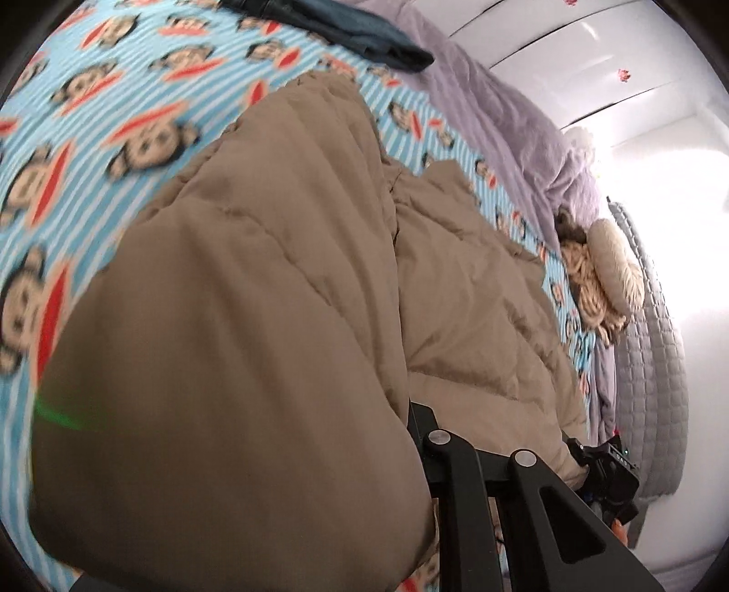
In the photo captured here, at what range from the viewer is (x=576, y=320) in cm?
67.9

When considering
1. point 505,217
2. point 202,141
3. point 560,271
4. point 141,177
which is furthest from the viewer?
point 560,271

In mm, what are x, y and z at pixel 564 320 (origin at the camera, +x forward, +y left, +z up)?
(599, -508, -23)

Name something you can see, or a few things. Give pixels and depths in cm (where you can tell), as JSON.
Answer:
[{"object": "grey quilted cover", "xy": [651, 364]}, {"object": "light blue striped sheet", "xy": [151, 82]}, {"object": "rumpled lilac blanket", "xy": [492, 114], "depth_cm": 72.3}]

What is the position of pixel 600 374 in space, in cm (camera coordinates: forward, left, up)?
(70.2, -79.6, -21.3)

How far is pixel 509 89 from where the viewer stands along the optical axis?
723 mm

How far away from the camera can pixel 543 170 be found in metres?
0.785

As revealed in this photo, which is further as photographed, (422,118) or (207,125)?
(422,118)

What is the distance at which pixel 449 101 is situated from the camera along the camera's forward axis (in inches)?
20.47

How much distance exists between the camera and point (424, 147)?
0.349 metres

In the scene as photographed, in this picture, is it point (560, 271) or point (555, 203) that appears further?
point (555, 203)

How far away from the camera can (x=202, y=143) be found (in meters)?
0.155

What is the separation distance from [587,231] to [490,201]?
672 millimetres

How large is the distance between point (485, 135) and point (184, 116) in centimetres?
74.1

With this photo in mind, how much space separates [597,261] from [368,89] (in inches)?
34.62

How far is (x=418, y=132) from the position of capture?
355 millimetres

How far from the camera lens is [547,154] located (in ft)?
2.493

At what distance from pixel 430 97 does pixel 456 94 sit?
0.233 meters
